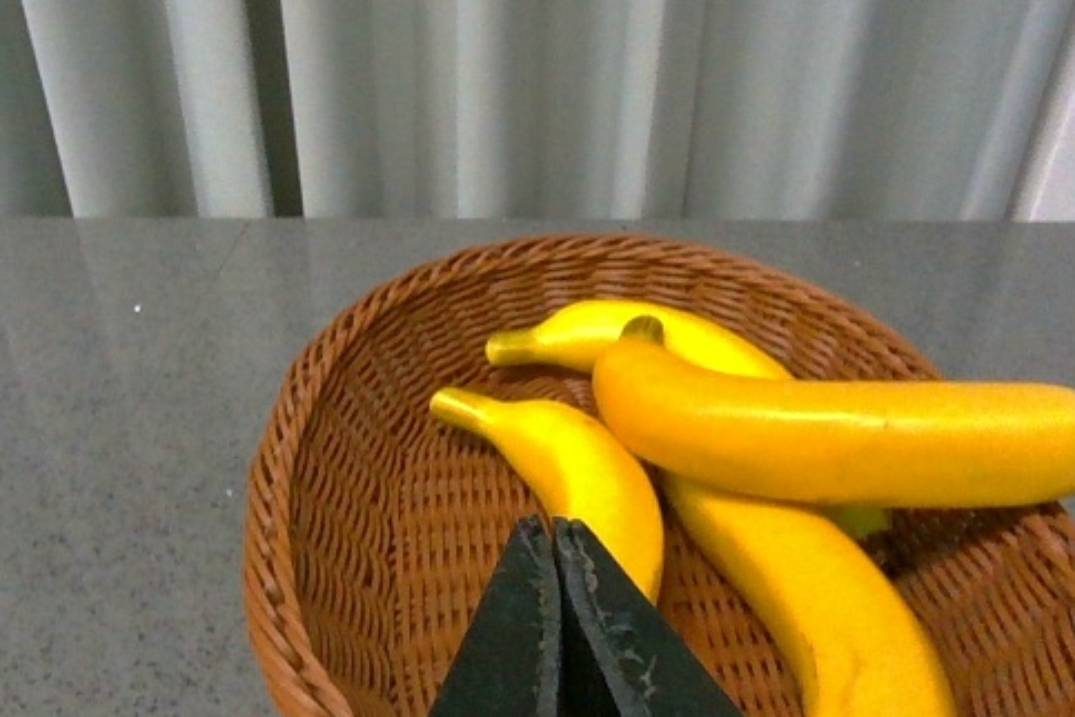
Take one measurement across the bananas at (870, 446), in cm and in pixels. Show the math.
Actual size ~ 4.1 cm
Endpoints: (865, 505), (877, 381)
Size in the image = sqrt((877 - 865)**2 + (505 - 381)**2) = 125 px
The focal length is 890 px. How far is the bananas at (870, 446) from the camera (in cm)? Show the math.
Distance from the camera = focal length * actual size / size in the image = 890 * 4.1 / 125 = 29.2 cm
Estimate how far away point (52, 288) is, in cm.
55.7
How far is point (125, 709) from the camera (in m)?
0.29
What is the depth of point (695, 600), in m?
0.32
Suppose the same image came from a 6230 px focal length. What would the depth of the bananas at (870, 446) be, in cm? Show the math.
Distance from the camera = focal length * actual size / size in the image = 6230 * 4.1 / 125 = 204.3 cm
